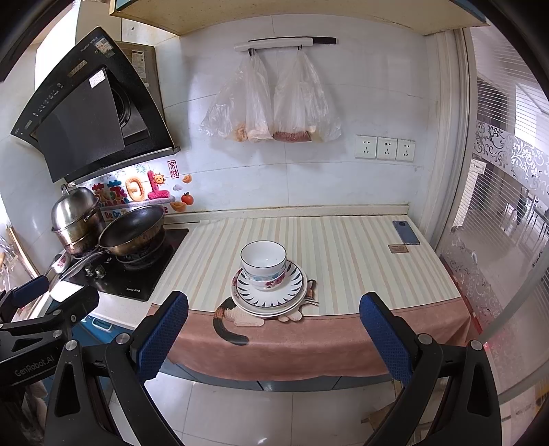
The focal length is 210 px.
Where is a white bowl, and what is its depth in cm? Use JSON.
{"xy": [264, 257], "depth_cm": 54.9}
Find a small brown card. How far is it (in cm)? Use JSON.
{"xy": [395, 248], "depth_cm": 68.5}
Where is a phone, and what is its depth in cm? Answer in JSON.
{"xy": [407, 234], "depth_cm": 73.7}
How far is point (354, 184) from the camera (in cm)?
81.0
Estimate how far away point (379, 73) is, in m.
0.527
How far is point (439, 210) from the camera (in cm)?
67.4
